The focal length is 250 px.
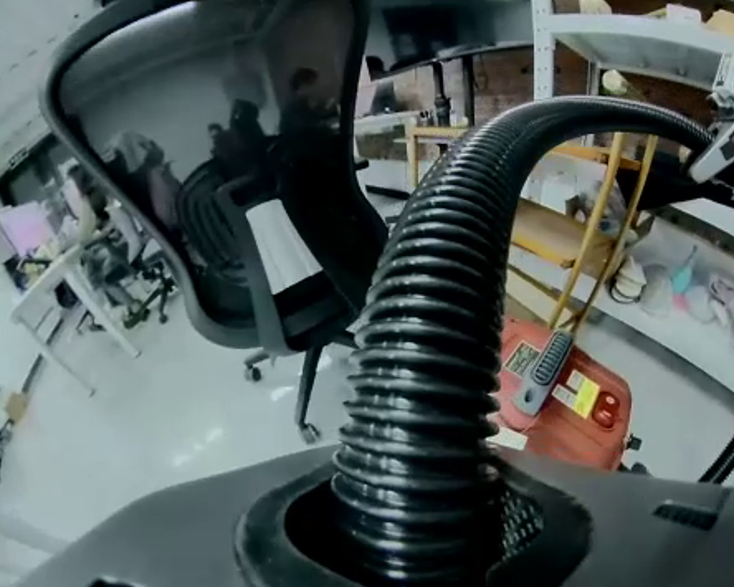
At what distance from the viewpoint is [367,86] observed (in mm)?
1631

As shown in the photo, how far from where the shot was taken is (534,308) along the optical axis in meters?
0.85

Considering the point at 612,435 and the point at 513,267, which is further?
the point at 513,267

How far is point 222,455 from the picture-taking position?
74.6 centimetres

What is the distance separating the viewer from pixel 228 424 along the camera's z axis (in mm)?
846

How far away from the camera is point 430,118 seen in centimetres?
119.1

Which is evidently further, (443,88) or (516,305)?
(443,88)

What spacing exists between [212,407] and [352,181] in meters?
1.01

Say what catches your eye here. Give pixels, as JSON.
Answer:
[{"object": "hose", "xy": [433, 377]}]

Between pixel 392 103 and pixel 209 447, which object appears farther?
pixel 392 103

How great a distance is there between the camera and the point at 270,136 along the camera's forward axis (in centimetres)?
38.4

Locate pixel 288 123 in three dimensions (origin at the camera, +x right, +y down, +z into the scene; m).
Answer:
(-0.139, -0.286, 0.385)

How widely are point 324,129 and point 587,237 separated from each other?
538mm

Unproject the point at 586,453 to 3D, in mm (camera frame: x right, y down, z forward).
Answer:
(257, 191, 193)

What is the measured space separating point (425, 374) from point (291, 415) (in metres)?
0.91

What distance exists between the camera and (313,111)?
1.289ft

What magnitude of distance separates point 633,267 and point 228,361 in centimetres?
172.9

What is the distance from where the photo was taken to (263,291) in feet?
1.52
